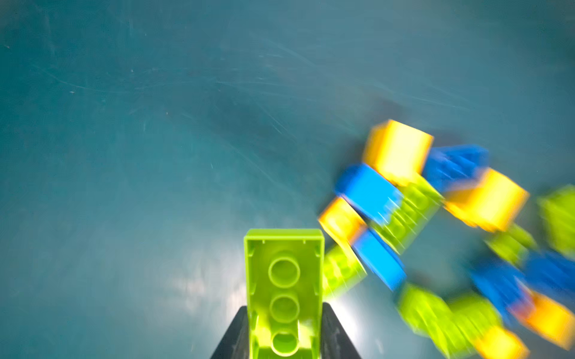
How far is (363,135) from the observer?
0.661 feet

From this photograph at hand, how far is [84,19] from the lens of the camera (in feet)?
0.553

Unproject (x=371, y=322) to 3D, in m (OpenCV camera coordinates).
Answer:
(0.099, 0.135, 0.228)

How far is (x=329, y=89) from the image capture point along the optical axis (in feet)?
0.633

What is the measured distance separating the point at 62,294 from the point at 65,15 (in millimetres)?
233

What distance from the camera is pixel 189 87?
0.182m

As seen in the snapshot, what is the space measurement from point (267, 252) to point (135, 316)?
20.8cm

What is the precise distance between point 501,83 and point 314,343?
295mm

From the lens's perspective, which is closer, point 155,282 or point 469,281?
point 155,282

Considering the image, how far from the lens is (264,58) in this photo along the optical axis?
7.26 inches

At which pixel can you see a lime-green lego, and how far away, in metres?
(283, 280), 0.084 metres

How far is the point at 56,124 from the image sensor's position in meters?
0.176

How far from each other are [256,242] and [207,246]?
13.6cm

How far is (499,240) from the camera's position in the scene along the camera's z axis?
221 mm

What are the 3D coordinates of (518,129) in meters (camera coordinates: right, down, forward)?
(0.251, -0.066, 0.216)

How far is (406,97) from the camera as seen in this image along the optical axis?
201 mm

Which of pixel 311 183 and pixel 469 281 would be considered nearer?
pixel 311 183
